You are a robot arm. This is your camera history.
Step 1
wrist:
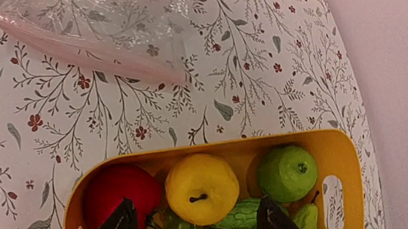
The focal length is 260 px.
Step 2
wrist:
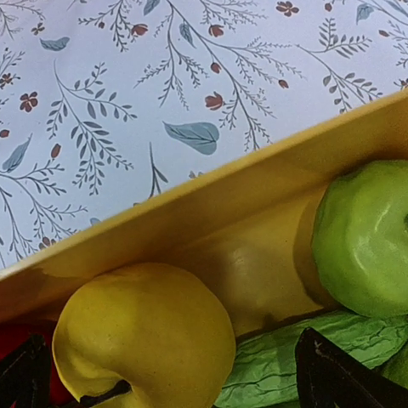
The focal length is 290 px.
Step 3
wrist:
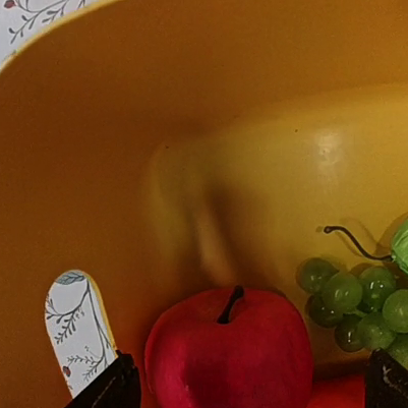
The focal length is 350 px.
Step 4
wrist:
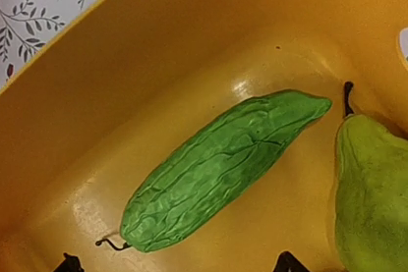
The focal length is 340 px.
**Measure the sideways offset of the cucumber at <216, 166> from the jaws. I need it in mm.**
19 mm right

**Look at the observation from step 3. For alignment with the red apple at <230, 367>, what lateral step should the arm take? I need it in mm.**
7 mm left

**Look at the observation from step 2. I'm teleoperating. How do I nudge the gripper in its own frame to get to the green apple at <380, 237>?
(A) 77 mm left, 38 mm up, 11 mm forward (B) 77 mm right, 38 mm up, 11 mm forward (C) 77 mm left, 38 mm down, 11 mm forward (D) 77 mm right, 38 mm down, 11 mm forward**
B

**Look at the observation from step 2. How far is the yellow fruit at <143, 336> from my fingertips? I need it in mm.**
15 mm

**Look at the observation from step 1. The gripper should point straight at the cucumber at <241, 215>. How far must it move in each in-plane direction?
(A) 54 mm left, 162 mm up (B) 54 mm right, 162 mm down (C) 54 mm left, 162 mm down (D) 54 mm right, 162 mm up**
B

